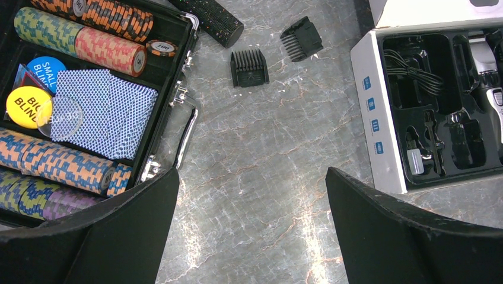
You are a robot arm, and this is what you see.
> If the picture were rotated 270 degrees clockwise, would the blue disc located at 46,66 appear below or above the loose poker chip located at 161,48?
below
> In a mirrored copy of this image, which would be further right, the square-set comb located at 248,67 or the yellow disc located at 25,106?
the yellow disc
> Suppose an object were set at the exact midpoint of the blue-patterned card deck and the square-set comb located at 248,67. Would it show up right of the blue-patterned card deck in the image?
yes
> A person stands in front of the camera, facing it. Which of their hands, right or left, is farther from the white box located at 371,89?
right
> Looking at this photo directly, which side of the picture is the blue disc located at 46,66 on, left or right?
left
> If the image were rotated 90 degrees clockwise, would the yellow disc located at 25,106 be below or above the blue-patterned card deck?
above
